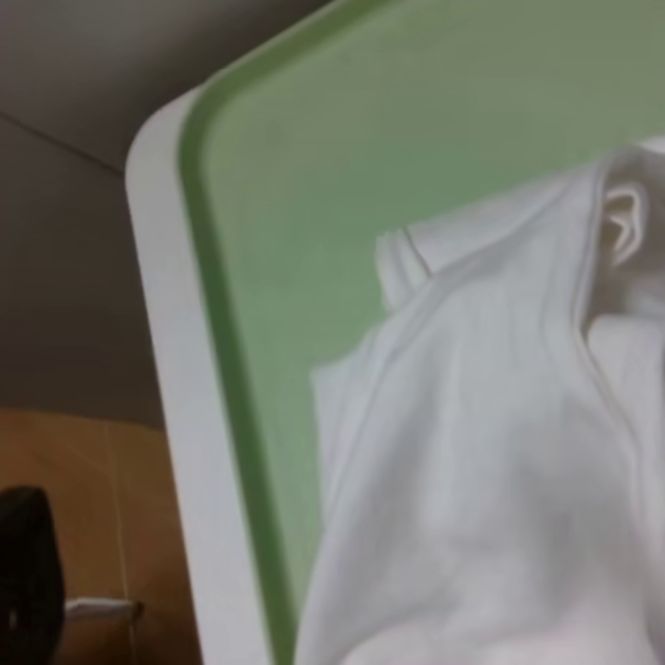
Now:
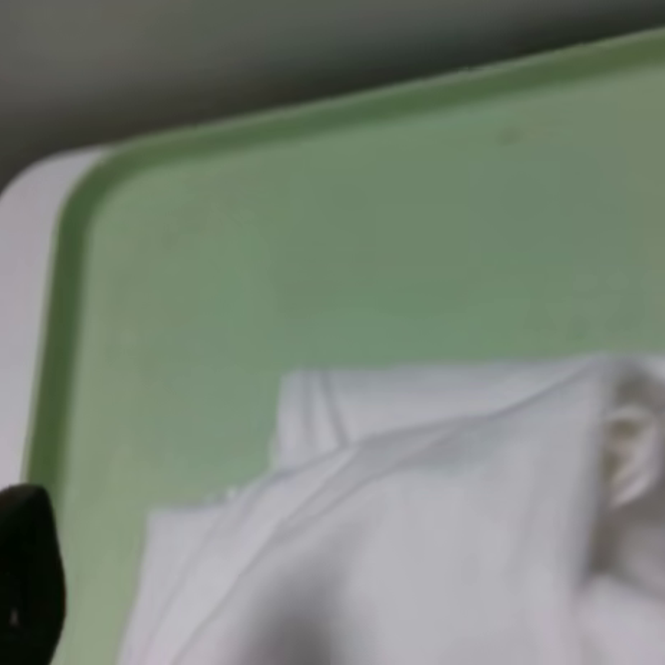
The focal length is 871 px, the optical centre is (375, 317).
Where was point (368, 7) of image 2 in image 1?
out of view
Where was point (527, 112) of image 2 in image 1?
out of view
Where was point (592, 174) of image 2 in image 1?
out of view
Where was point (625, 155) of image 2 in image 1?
out of view
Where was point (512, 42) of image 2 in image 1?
out of view
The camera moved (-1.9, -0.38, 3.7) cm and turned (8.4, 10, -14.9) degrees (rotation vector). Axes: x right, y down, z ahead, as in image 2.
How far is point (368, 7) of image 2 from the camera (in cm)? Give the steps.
Match in image 1: out of view, so can't triangulate
Estimated depth ≈ 36.3 cm
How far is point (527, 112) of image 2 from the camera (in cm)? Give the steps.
Match in image 1: out of view, so can't triangulate
Estimated depth ≈ 33.8 cm
